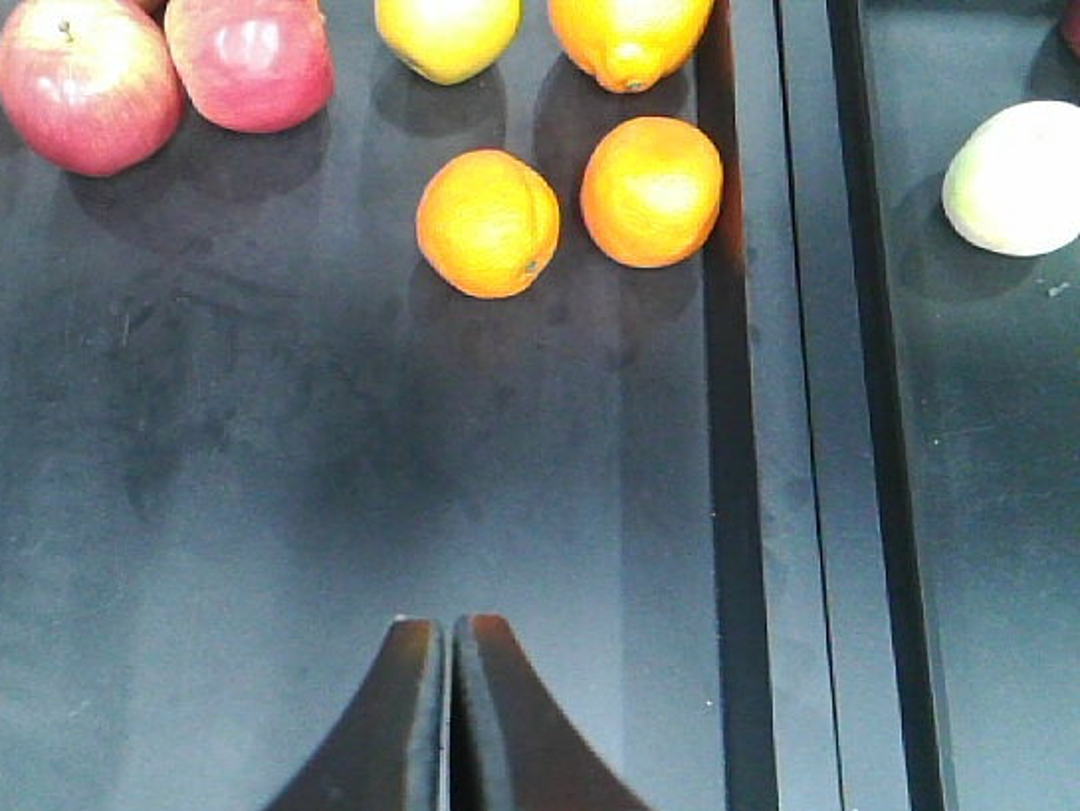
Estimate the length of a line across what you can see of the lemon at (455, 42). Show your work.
Actual size ~ 7.1 cm
Edge pixels: (385, 42), (510, 42)
Apparent size = 510 - 385 = 125 px
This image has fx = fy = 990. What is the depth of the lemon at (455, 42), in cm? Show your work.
Depth = focal length * actual size / apparent size = 990 * 7.1 / 125 = 56.2 cm
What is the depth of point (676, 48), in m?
0.550
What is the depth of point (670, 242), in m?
0.508
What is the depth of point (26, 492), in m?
0.504
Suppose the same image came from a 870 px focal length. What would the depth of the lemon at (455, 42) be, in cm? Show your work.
Depth = focal length * actual size / apparent size = 870 * 7.1 / 125 = 49.4 cm
